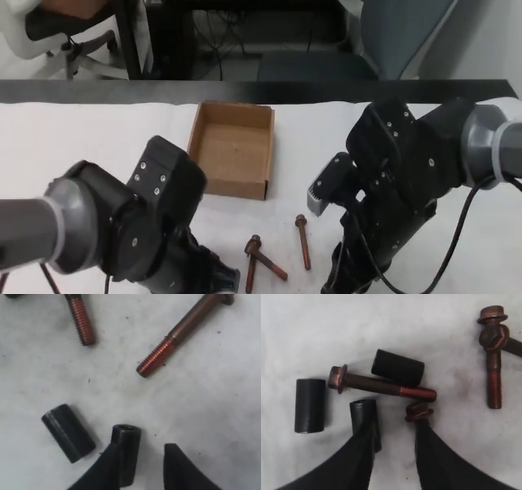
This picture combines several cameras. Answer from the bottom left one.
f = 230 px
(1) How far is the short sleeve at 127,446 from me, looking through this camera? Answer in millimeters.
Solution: 136 mm
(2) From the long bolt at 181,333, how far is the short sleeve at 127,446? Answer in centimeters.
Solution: 7.4 cm
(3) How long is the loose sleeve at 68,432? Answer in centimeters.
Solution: 3.4 cm
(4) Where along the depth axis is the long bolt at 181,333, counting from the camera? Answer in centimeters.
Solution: 13.5 cm
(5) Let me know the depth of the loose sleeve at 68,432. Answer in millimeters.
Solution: 137 mm
